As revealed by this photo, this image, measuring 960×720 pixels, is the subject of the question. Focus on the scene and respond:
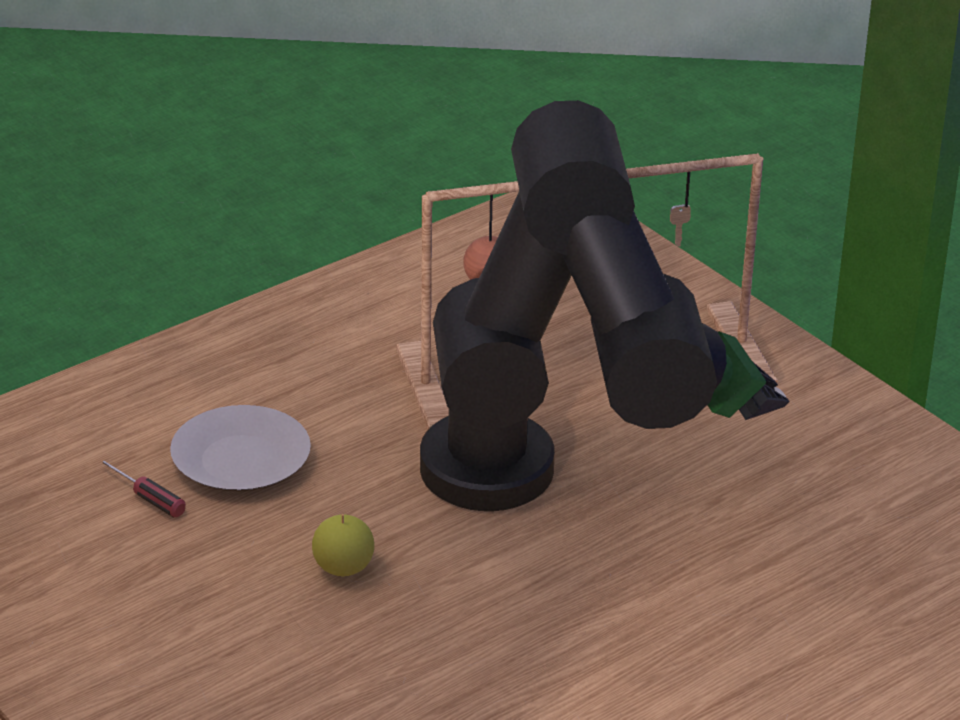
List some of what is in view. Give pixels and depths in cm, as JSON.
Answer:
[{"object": "plate", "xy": [240, 447], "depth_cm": 284.3}, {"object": "screwdriver", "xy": [155, 494], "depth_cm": 274.8}]

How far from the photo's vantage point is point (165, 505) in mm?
2740

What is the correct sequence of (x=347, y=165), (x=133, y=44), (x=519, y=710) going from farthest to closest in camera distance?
(x=133, y=44) → (x=347, y=165) → (x=519, y=710)

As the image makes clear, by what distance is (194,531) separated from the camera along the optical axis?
2.73 metres

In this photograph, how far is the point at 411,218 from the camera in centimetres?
486.8

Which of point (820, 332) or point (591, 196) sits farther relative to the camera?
point (820, 332)

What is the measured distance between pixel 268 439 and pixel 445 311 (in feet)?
0.86

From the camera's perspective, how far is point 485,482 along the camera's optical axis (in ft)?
9.02

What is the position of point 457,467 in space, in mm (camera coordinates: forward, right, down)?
(2770, -24, 112)

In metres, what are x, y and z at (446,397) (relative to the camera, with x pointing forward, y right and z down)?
(2.688, -0.034, 0.038)

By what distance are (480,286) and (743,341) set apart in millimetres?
448

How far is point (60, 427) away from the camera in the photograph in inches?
113.09

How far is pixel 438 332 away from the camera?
8.979 feet

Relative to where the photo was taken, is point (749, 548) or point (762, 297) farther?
point (762, 297)

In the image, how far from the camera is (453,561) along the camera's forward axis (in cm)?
269.9

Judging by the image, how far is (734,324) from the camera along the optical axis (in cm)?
303.7

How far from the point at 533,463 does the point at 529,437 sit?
45 millimetres

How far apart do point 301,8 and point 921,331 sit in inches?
71.40
